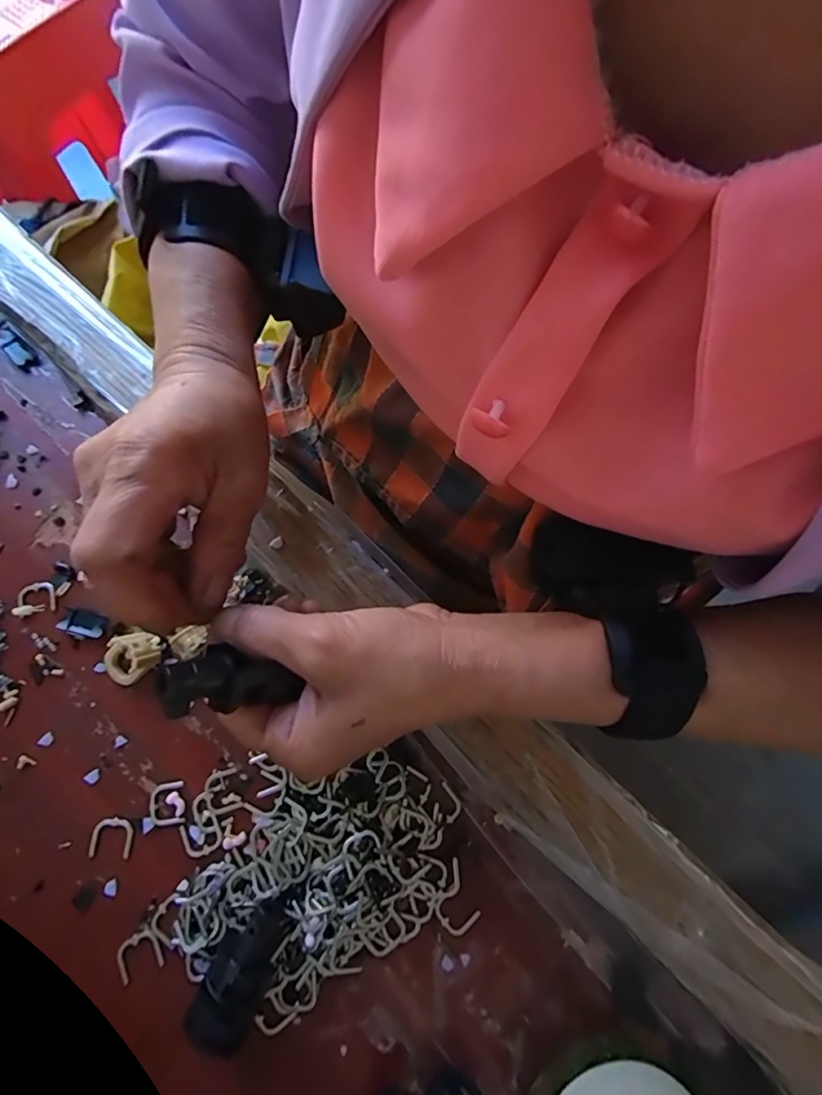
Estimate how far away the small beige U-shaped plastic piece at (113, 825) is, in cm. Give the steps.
Edge pixels: (90, 838), (134, 838)
True span ≈ 2.1 cm
Span in pixels = 134 − 90 = 44 px
Focal length ≈ 500 px
Depth = focal length × true span ÷ span in pixels = 500 × 2.1 ÷ 44 = 23.9 cm
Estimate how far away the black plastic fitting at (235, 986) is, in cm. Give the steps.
Edge pixels: (280, 896), (205, 1051)
True span ≈ 7.4 cm
Span in pixels = √((280 − 205)² + (1051 − 896)²) = 172 px
Depth = focal length × true span ÷ span in pixels = 500 × 7.4 ÷ 172 = 21.5 cm
